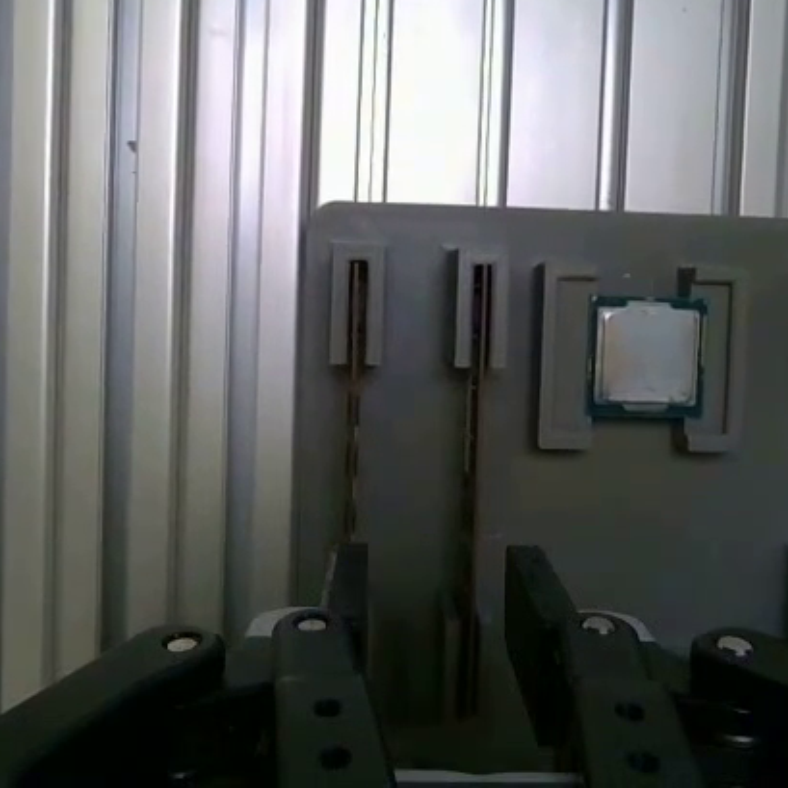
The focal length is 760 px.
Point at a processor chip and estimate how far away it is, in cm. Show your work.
Pixel: (646, 368)
Opposite edges: (643, 416), (649, 299)
Span in pixels = √((649 - 643)² + (416 - 299)²) = 117 px
True span ≈ 3.6 cm
Depth = focal length × true span / span in pixels = 760 × 3.6 / 117 = 23.4 cm
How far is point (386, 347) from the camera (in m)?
0.240
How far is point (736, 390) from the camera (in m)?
0.234
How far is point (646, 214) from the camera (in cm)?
24.2
